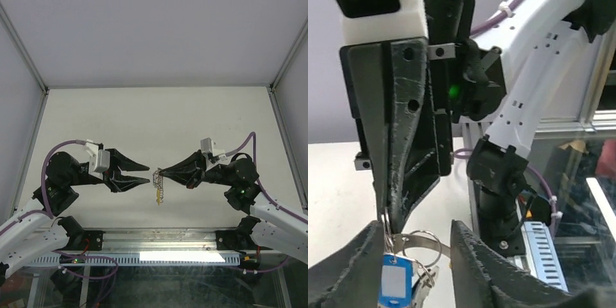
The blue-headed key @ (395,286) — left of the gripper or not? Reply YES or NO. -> YES
